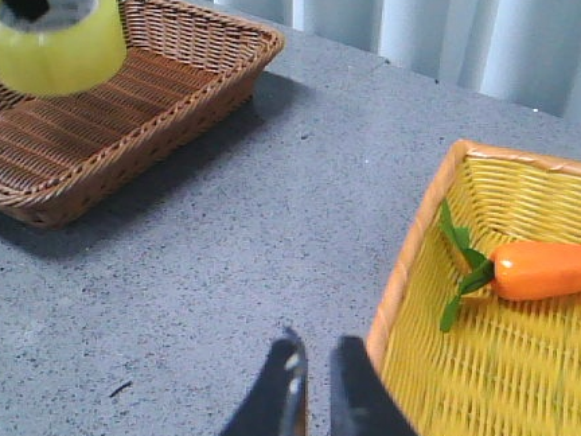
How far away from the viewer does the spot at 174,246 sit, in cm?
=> Roughly 52.8 cm from the viewpoint.
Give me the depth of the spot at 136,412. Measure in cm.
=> Looks like 41.4 cm.
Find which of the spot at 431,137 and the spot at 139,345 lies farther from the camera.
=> The more distant is the spot at 431,137.
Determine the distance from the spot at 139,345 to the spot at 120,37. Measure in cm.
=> Roughly 27.3 cm.
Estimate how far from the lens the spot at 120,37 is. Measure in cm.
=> Roughly 57.2 cm.
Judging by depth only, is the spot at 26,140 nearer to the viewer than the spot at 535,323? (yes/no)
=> no
